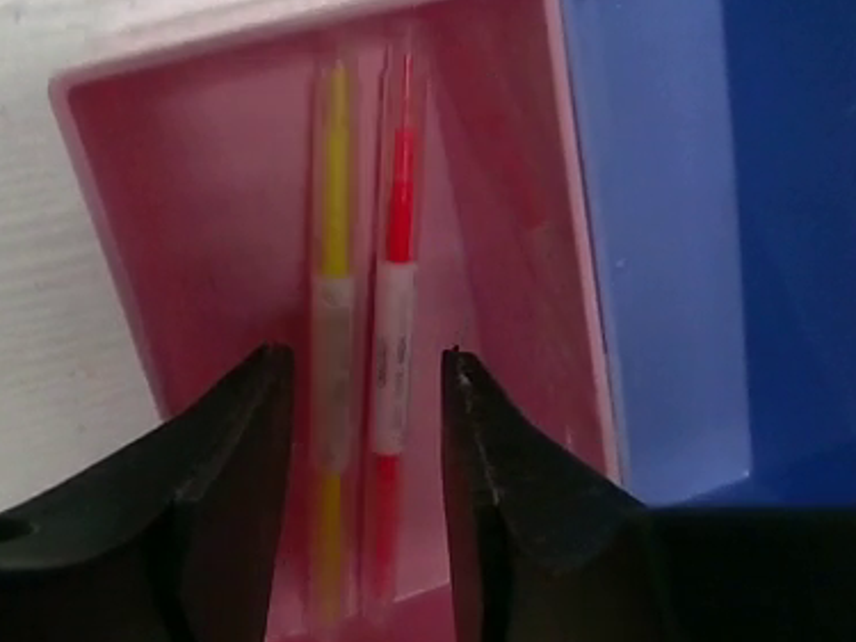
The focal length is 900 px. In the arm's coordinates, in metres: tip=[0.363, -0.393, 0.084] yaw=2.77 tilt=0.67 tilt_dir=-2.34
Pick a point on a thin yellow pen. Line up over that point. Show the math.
Thin yellow pen: pixel (336, 241)
Going straight down, the gripper lands at: (296, 274)
Gap right in the picture ≈ 0.009 m
Gap up in the picture ≈ 0.008 m
Picture right, in the arm's axes = (cos(yaw), sin(yaw)) = (cos(2.77), sin(2.77)) = (-0.932, 0.363)
Picture up, in the arm's axes = (-sin(yaw), cos(yaw)) = (-0.363, -0.932)
Move = gap right * picture right + gap up * picture up = 0.009 * (-0.932, 0.363) + 0.008 * (-0.363, -0.932) = (-0.011, -0.004) m
New position = tip + move = (0.363, -0.393) + (-0.011, -0.004) = (0.352, -0.397) m
Distance to move = sqrt((-0.011)^2 + (-0.004)^2) = 0.012 m
Lined up to begin with (within 0.02 m)? 0.012 < 0.02, so yes
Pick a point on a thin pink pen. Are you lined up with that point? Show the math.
Thin pink pen: pixel (400, 227)
Going straight down, the gripper lands at: (296, 274)
Gap right in the picture ≈ 0.024 m
Gap up in the picture ≈ 0.010 m
Picture right, in the arm's axes = (cos(yaw), sin(yaw)) = (cos(2.77), sin(2.77)) = (-0.932, 0.363)
Picture up, in the arm's axes = (-sin(yaw), cos(yaw)) = (-0.363, -0.932)
Move = gap right * picture right + gap up * picture up = 0.024 * (-0.932, 0.363) + 0.010 * (-0.363, -0.932) = (-0.026, -0.001) m
New position = tip + move = (0.363, -0.393) + (-0.026, -0.001) = (0.337, -0.394) m
Distance to move = sqrt((-0.026)^2 + (-0.001)^2) = 0.026 m
Lined up (within 0.02 m)? 0.026 >= 0.02, so no
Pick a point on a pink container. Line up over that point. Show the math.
Pink container: pixel (140, 241)
Going straight down, the gripper lands at: (296, 274)
Gap right in the picture ≈ -0.033 m
Gap up in the picture ≈ 0.010 m
Picture right, in the arm's axes = (cos(yaw), sin(yaw)) = (cos(2.77), sin(2.77)) = (-0.932, 0.363)
Picture up, in the arm's axes = (-sin(yaw), cos(yaw)) = (-0.363, -0.932)
Move = gap right * picture right + gap up * picture up = -0.033 * (-0.932, 0.363) + 0.010 * (-0.363, -0.932) = (0.027, -0.021) m
New position = tip + move = (0.363, -0.393) + (0.027, -0.021) = (0.390, -0.414) m
Distance to move = sqrt(0.027^2 + (-0.021)^2) = 0.034 m
Lined up to begin with (within 0.02 m)? 0.034 >= 0.02, so no
